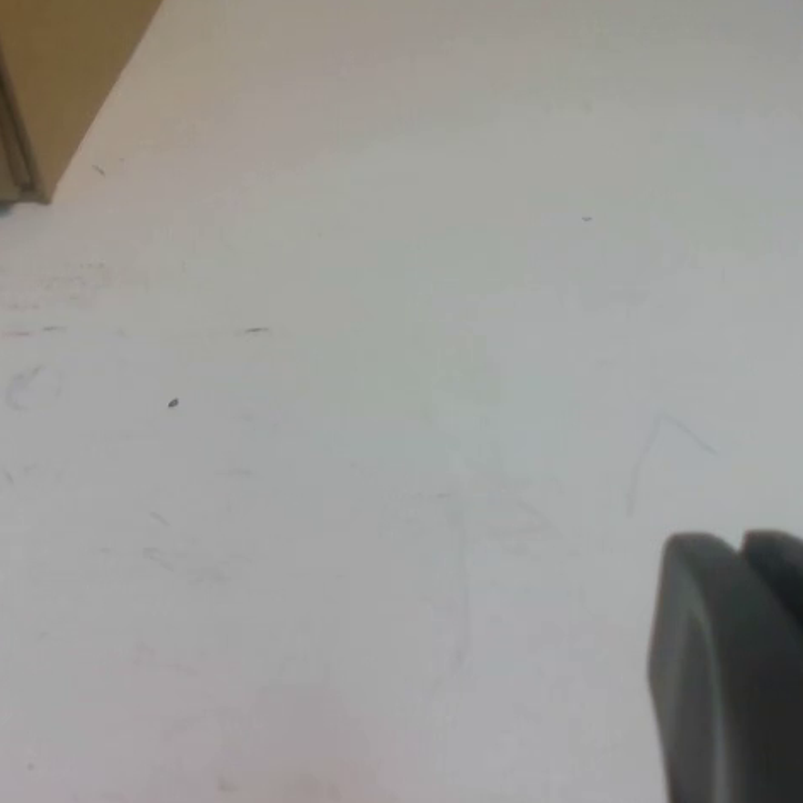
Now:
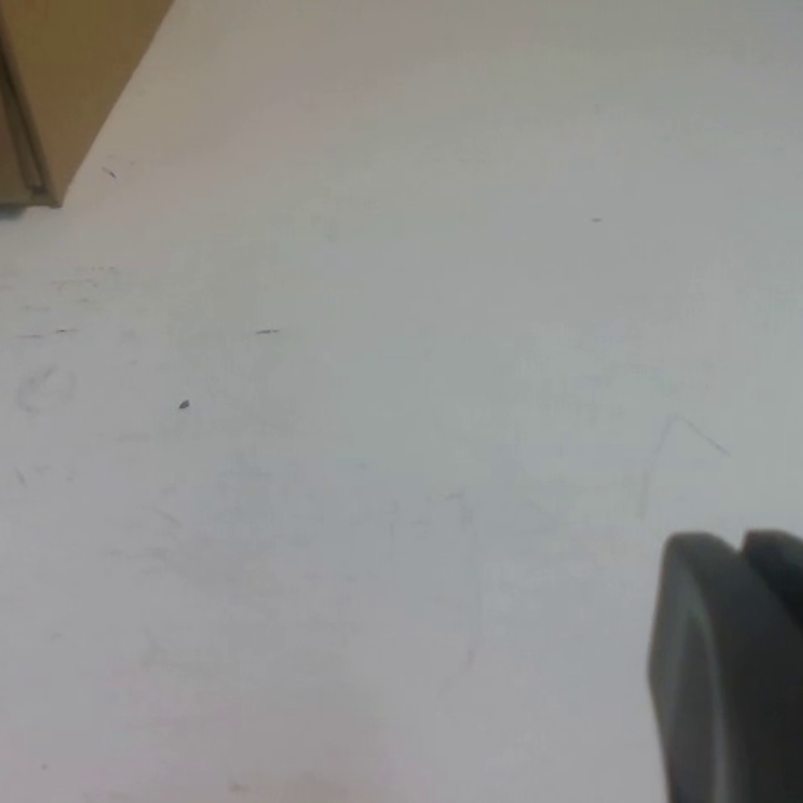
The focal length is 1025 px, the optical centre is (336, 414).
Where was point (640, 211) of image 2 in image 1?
[630, 210]
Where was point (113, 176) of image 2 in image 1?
[102, 172]
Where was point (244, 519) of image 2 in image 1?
[233, 518]
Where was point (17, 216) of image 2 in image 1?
[6, 213]
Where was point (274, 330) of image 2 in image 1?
[264, 329]
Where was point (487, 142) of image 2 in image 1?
[478, 139]
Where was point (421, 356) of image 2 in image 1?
[411, 354]
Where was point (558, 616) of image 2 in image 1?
[547, 616]
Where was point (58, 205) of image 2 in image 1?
[47, 201]
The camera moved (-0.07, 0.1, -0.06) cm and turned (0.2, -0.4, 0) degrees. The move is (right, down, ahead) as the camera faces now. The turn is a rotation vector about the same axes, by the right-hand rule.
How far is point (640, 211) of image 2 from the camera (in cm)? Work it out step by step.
In image 1: (630, 210)
Lens distortion: small
With the camera's turn undone = (630, 210) rotated by (-0.2, 0.4, 0) degrees = (638, 213)
Shift in x = 638 - 640 = -2 px, too small to triangulate
Estimated depth ≈ 40.8 cm
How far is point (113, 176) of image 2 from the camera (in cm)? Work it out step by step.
In image 1: (102, 172)
Lens distortion: small
With the camera's turn undone = (102, 172) rotated by (-0.2, 0.4, 0) degrees = (110, 176)
Shift in x = 110 - 113 = -3 px, too small to triangulate
Estimated depth ≈ 46.3 cm
